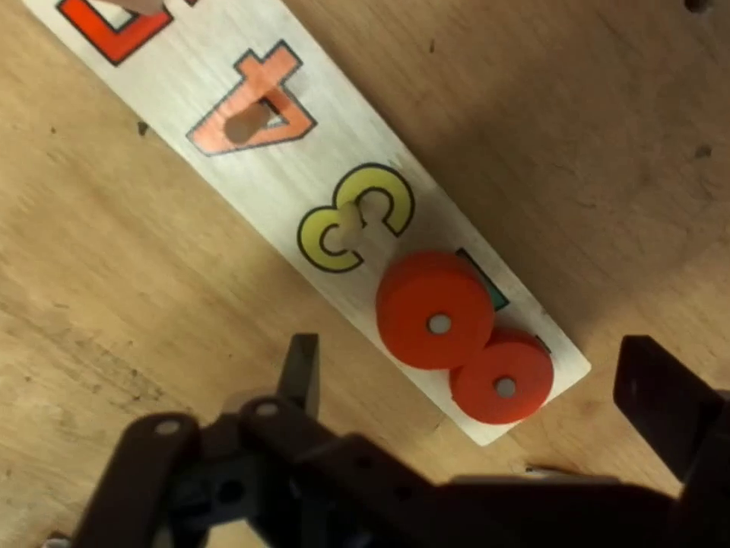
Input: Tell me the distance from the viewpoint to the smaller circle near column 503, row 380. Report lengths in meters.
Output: 0.190 meters
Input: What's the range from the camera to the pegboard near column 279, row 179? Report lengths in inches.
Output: 7.1 inches
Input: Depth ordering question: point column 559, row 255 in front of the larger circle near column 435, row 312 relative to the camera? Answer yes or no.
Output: No
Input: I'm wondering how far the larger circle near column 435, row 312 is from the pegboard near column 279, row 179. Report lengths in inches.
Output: 2.6 inches
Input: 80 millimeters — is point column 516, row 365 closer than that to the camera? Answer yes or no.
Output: No
